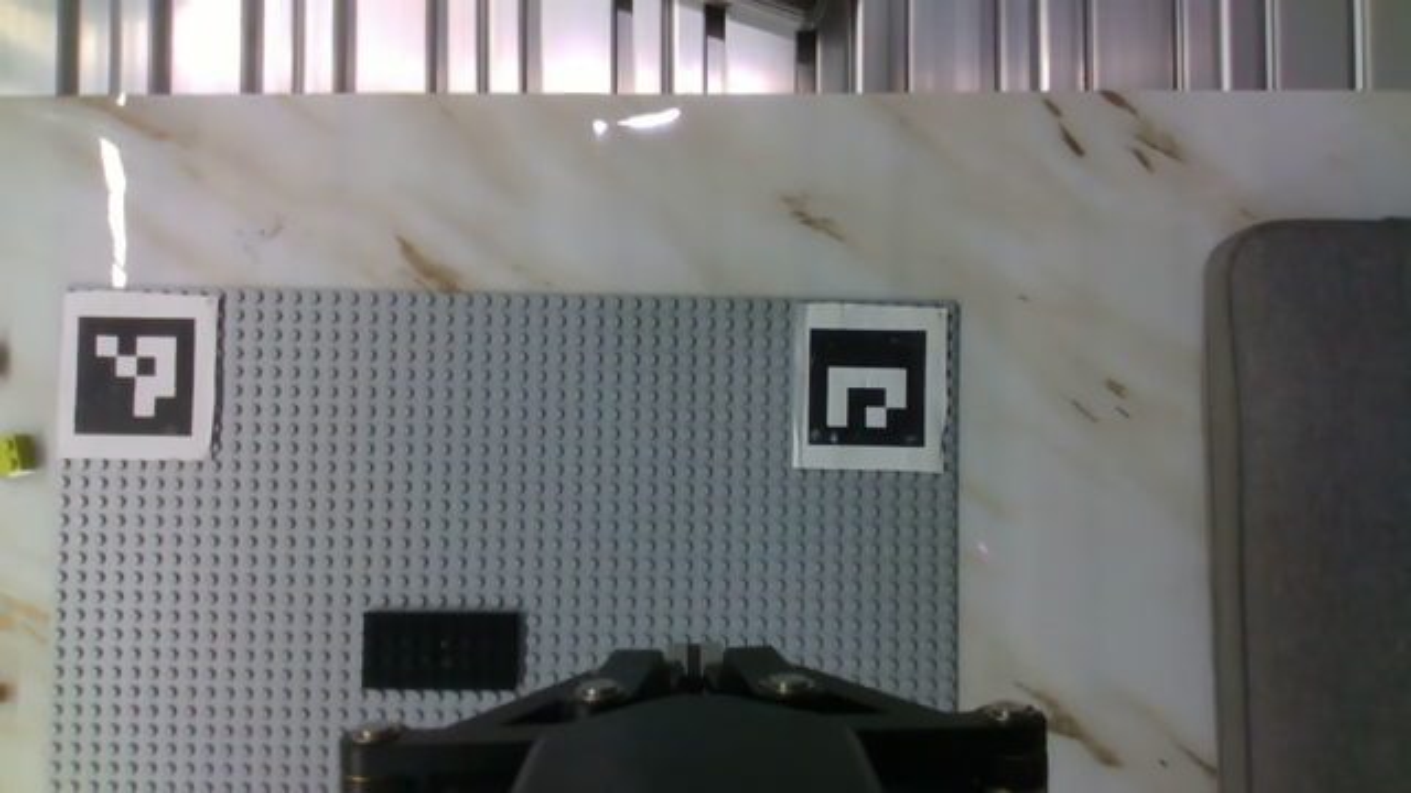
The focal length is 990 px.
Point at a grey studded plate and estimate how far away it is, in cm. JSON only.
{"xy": [552, 507], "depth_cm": 42.4}
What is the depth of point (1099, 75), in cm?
43.7
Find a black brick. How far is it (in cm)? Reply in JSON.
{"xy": [442, 648], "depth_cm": 41.8}
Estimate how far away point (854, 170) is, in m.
0.430
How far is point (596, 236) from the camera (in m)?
0.429
